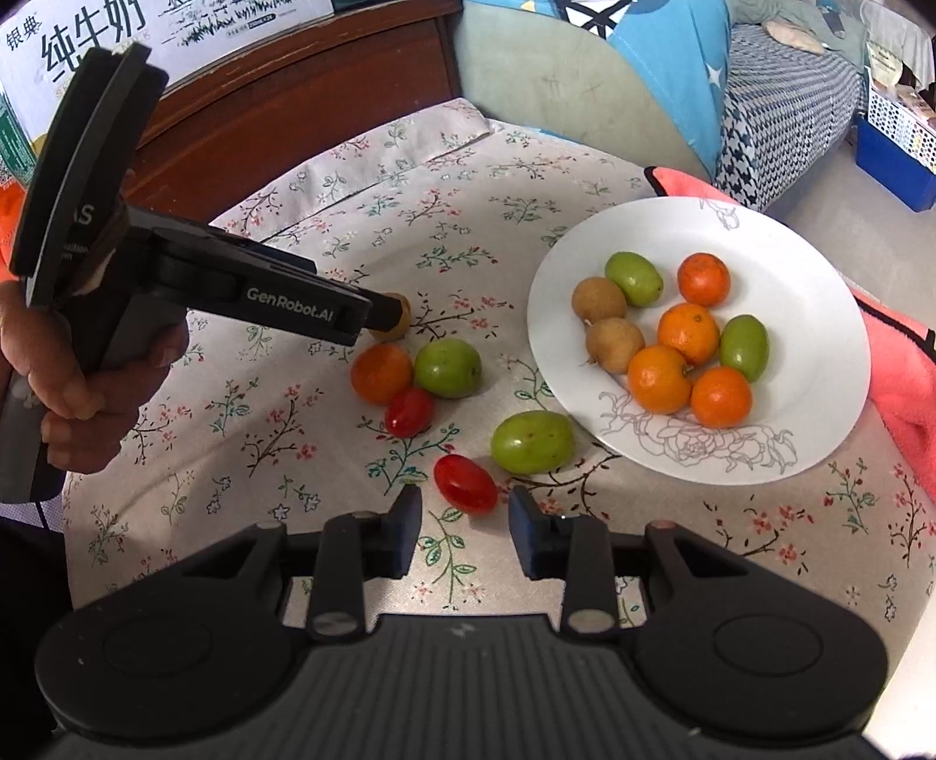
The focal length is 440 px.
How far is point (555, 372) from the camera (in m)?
0.212
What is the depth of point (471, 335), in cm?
24.3
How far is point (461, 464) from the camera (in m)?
0.182
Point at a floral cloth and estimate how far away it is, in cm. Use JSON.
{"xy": [328, 193], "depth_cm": 37.8}
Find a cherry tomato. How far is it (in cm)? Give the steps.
Pixel: (464, 483)
Opposite edges: (435, 462), (494, 507)
Size in the image = √((494 − 435)² + (507 − 462)²) = 74 px
Physical size ≈ 3.2 cm
Distance = focal length × physical size / size in the image = 440 × 3.2 / 74 = 19.0 cm
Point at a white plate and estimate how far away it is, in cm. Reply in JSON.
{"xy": [819, 292], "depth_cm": 18.9}
